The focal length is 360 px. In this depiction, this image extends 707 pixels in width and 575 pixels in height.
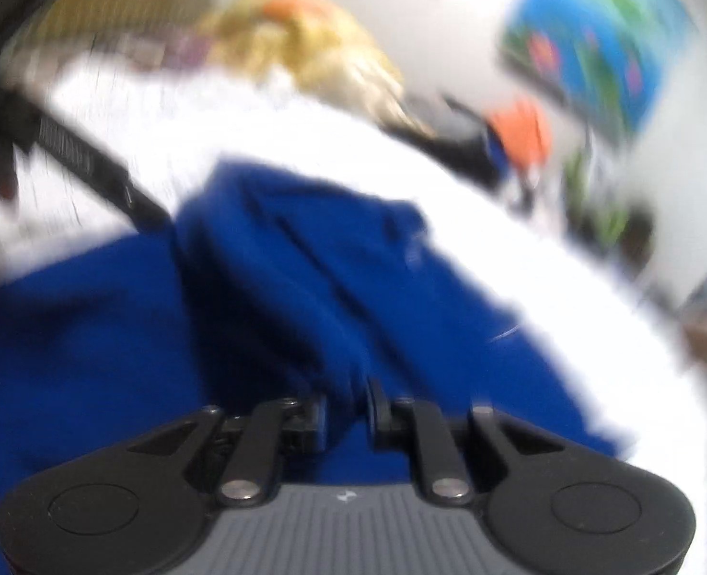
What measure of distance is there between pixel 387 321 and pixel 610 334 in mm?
442

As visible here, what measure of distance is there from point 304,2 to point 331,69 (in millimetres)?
251

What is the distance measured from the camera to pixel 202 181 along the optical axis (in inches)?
13.05

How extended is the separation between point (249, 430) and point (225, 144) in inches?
16.65

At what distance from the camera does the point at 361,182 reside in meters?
0.467

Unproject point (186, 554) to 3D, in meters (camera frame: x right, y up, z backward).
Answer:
(-0.025, -0.039, -0.038)

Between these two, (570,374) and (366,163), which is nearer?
(570,374)

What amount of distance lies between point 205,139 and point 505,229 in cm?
49.0

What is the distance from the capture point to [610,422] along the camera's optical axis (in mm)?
293

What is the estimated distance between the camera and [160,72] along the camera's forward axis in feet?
1.862

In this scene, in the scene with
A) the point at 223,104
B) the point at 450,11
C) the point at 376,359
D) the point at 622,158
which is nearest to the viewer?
the point at 376,359

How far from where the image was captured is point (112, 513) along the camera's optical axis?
0.135 feet

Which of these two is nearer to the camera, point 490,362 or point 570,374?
point 490,362

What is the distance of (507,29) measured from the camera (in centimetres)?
163.8

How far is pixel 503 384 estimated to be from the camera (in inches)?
9.51

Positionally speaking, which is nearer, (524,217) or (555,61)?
(524,217)

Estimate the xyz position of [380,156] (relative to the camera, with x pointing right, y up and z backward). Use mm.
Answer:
(47, 227, -592)

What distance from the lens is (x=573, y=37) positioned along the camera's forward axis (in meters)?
1.560

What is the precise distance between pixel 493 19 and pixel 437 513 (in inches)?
96.61

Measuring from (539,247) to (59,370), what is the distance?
2.250 feet

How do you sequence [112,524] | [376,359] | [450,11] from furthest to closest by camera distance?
1. [450,11]
2. [376,359]
3. [112,524]

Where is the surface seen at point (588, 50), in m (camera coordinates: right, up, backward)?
(1.545, 1.572, -1.583)

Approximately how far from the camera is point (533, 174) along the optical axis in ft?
2.560
